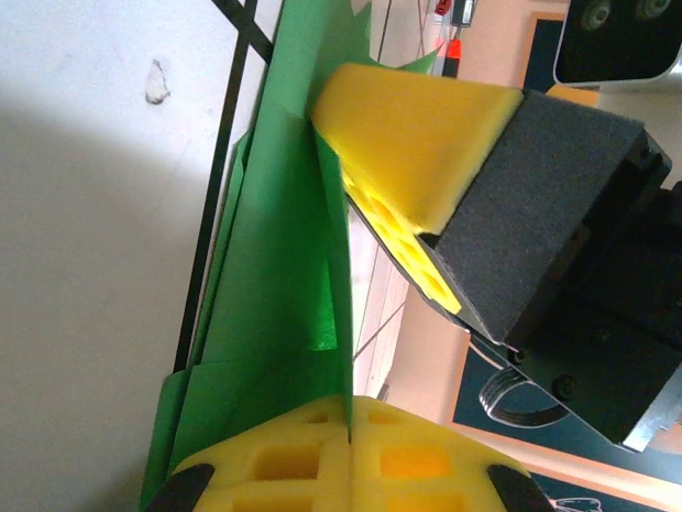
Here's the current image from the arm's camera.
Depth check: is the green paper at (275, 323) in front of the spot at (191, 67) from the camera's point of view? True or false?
False
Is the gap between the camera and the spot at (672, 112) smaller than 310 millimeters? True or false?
True
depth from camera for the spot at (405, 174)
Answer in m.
Looking through the camera, the spot at (405, 174) is about 0.088 meters away.
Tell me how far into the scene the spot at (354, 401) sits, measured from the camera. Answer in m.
The estimated depth of the spot at (354, 401) from the camera is 0.085 meters.
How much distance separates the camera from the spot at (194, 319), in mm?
Looking through the camera, the spot at (194, 319) is about 75 millimeters away.
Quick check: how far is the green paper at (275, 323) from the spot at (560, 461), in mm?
The direct distance between the green paper at (275, 323) and the spot at (560, 461) works out to 727 millimeters.
